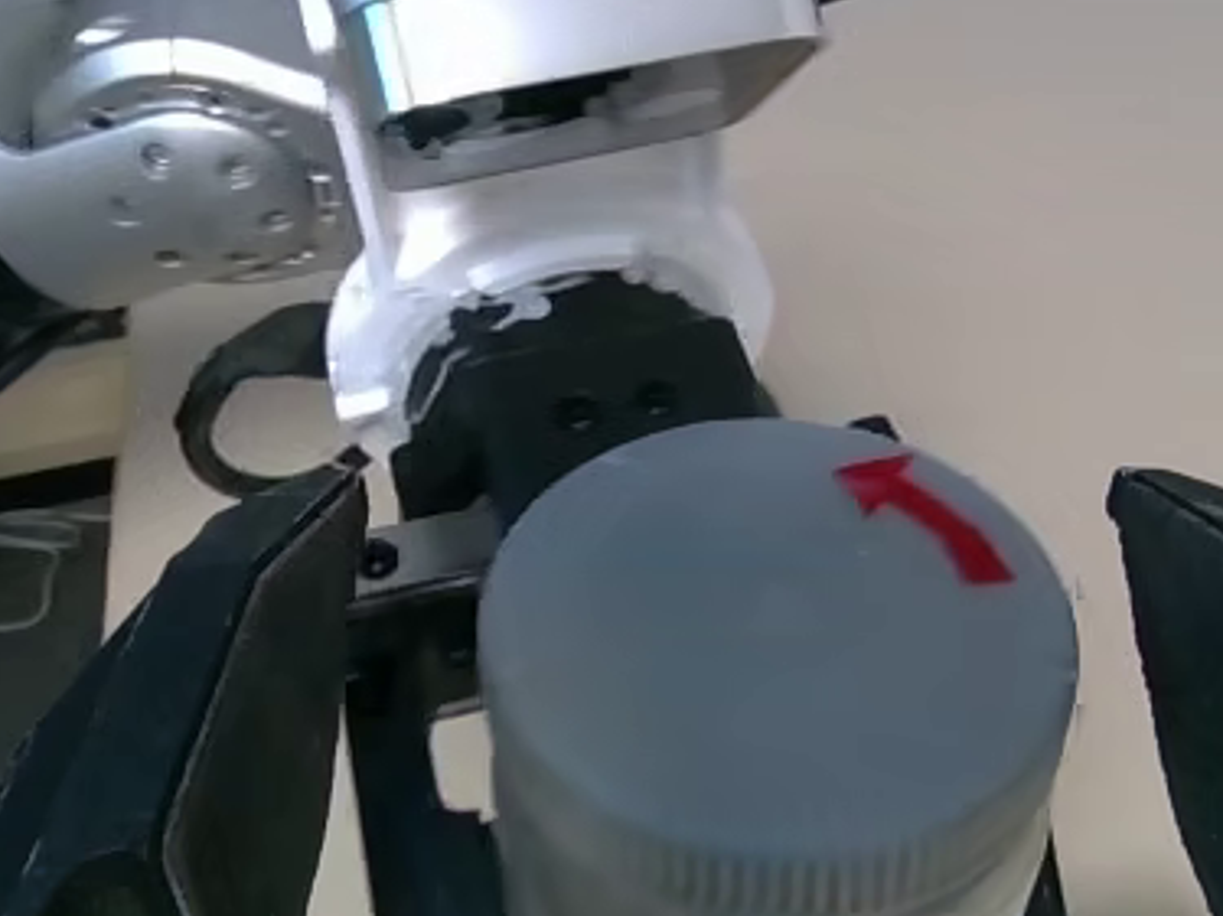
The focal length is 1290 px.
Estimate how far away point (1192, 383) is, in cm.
45.0
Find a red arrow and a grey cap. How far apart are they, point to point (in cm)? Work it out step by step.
Red arrow: pixel (872, 477), depth ~ 11.8 cm
Grey cap: pixel (777, 653), depth ~ 10.4 cm
Difference across the image ~ 1.7 cm
Depth difference = 11.8 - 10.4 = 1.4 cm
Straight-line distance = sqrt(difference across the image**2 + depth difference**2) = sqrt(1.7**2 + 1.4**2) = 2.2 cm
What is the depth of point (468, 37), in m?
0.14
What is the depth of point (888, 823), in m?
0.09
